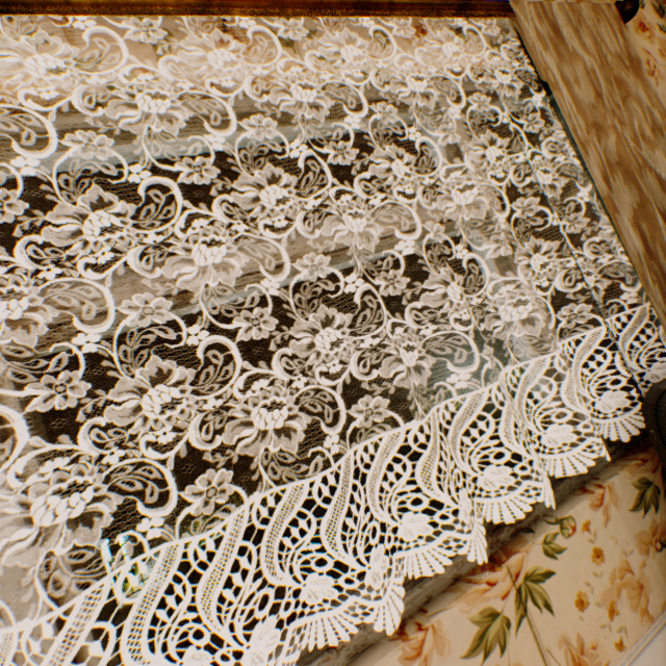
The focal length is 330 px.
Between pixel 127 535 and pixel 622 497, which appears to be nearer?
pixel 622 497

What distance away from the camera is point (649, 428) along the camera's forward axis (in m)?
1.06

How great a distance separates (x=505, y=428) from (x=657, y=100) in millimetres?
14063

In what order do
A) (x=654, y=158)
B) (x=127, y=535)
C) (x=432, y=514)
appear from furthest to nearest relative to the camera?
(x=127, y=535)
(x=432, y=514)
(x=654, y=158)

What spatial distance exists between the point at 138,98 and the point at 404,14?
38.9 inches

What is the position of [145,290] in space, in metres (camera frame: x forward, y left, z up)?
(0.92, 0.52, 0.12)

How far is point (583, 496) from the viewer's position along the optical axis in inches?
46.1

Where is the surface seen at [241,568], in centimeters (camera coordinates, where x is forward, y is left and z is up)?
(1099, 301, -778)

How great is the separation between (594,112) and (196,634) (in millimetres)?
12544

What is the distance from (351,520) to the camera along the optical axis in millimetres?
11281

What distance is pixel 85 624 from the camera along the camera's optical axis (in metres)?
0.77

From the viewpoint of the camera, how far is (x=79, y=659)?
760 mm

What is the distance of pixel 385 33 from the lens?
130 cm

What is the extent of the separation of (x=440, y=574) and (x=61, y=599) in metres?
0.99

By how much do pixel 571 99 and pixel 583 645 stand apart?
2.01 meters

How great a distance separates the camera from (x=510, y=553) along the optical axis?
3.44ft

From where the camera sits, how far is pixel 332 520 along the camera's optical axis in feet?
39.3

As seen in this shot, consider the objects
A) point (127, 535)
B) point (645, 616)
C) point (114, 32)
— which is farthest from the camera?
point (127, 535)

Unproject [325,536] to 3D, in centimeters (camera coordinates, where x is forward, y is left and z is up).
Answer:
(1094, 26, -668)

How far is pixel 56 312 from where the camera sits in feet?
2.78

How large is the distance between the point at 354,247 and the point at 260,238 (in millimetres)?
322

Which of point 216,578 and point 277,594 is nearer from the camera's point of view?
point 277,594

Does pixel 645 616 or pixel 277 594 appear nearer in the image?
pixel 645 616
